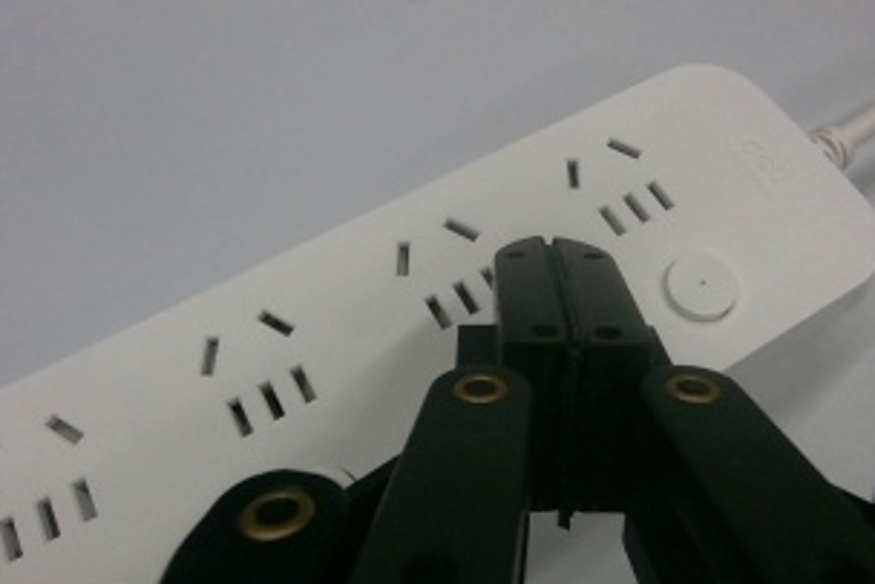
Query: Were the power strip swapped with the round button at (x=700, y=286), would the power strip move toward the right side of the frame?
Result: yes
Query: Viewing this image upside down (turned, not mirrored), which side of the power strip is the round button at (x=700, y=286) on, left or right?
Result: left
